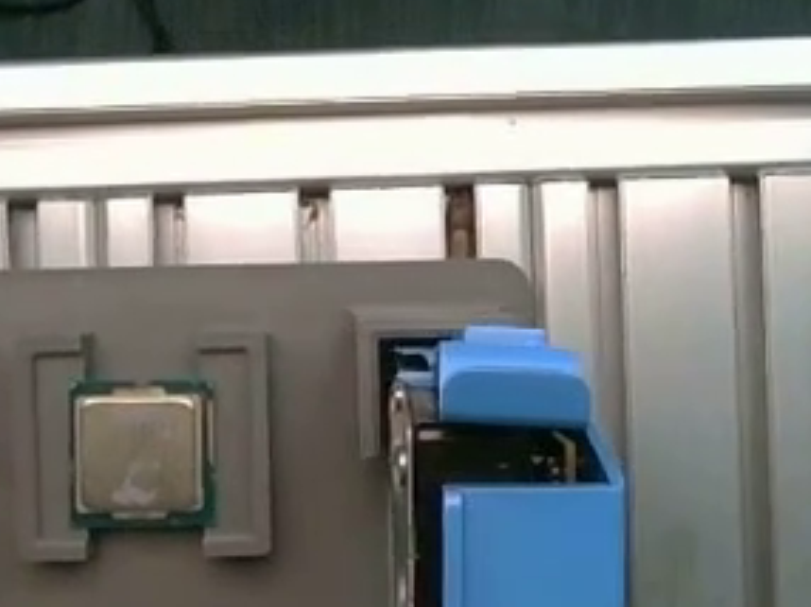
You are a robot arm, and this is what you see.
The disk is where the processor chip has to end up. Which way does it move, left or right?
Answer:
right
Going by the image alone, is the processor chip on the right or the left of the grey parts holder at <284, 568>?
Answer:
left
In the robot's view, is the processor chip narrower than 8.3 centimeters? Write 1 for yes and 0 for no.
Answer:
1
